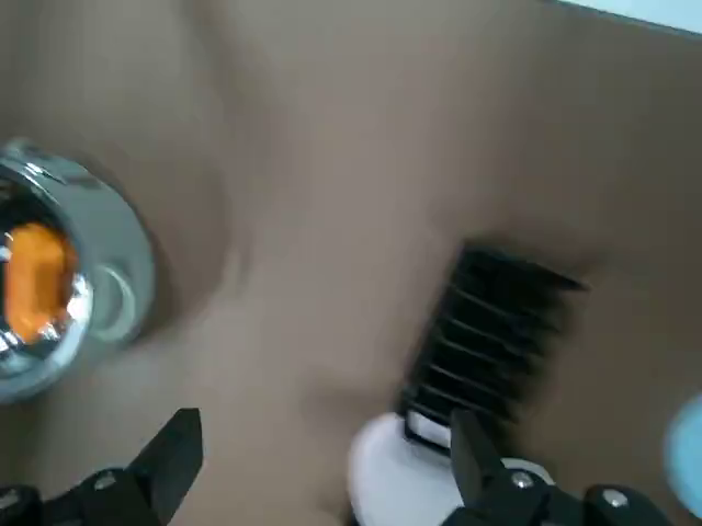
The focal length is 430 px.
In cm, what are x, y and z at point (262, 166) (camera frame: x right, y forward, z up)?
(-11.0, 51.8, 12.1)

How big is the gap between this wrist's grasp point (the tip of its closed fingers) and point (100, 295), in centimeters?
36.6

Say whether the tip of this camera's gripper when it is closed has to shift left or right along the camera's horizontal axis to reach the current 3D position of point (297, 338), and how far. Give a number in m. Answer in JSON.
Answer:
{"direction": "left", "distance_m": 0.060}

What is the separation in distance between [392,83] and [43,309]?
471mm

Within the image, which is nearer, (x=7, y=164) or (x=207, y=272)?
(x=7, y=164)

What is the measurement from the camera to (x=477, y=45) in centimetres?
48.6

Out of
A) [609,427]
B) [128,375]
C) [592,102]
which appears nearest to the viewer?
[592,102]

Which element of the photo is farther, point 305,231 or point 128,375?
point 128,375

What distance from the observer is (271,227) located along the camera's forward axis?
0.53 meters

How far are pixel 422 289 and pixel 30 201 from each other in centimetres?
46.1

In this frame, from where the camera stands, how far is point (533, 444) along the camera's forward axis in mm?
525

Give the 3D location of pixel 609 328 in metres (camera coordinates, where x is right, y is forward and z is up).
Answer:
(0.307, 0.504, -0.076)

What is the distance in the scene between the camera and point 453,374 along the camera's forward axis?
1.550ft

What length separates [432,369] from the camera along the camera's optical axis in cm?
47.5

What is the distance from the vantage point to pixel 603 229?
1.621 feet

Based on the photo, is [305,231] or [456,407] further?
[305,231]

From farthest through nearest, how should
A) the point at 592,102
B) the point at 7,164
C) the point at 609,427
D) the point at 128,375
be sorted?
1. the point at 128,375
2. the point at 609,427
3. the point at 592,102
4. the point at 7,164

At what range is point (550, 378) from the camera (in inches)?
20.30

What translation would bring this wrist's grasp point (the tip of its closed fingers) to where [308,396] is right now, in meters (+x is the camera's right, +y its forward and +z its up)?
(-0.047, 0.386, -0.113)

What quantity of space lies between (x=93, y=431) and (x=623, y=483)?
68.8 centimetres

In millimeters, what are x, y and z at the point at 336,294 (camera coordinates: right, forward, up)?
(-20, 527, -36)

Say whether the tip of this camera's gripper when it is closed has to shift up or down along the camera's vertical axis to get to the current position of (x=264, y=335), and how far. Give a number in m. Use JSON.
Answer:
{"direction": "down", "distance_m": 0.036}

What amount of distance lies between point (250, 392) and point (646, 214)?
0.53m

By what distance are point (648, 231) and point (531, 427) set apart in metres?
0.27

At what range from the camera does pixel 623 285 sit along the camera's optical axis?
498 mm

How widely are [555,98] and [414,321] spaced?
308 millimetres

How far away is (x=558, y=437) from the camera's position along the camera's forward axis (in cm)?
52.2
